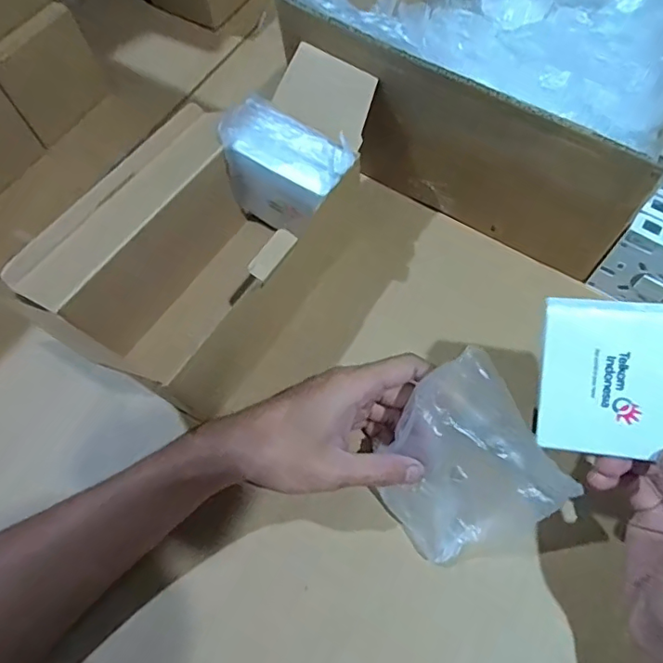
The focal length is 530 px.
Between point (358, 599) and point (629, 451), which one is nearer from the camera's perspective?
point (629, 451)

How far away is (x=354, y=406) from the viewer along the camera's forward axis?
0.329m

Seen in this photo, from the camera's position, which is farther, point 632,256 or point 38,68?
point 38,68

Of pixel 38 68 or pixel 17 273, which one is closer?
pixel 17 273

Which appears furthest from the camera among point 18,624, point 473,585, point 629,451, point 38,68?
point 38,68

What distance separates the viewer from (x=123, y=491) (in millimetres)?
318

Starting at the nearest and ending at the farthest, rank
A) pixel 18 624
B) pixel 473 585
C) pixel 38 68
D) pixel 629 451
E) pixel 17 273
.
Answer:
pixel 629 451 → pixel 18 624 → pixel 473 585 → pixel 17 273 → pixel 38 68

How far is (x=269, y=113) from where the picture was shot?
39.0cm

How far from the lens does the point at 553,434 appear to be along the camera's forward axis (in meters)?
0.289

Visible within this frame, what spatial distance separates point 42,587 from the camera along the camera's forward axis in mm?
314

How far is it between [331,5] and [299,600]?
41.3 centimetres

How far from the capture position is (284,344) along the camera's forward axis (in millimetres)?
433

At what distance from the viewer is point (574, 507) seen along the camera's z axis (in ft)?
1.203

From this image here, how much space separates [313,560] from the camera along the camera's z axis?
1.193ft

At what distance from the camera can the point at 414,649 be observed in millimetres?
347

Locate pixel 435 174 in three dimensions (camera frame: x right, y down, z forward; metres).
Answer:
(0.092, -0.138, 0.443)

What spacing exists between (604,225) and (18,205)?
0.515 m

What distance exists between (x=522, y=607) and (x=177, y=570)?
22.8 cm

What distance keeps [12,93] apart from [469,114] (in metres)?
0.387

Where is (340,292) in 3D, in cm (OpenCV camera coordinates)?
(1.0, -3.4, 44.7)

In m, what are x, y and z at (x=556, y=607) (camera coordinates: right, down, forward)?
(0.148, 0.179, 0.339)

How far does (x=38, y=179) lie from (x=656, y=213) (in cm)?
54.0

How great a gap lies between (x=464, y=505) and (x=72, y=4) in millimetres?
706
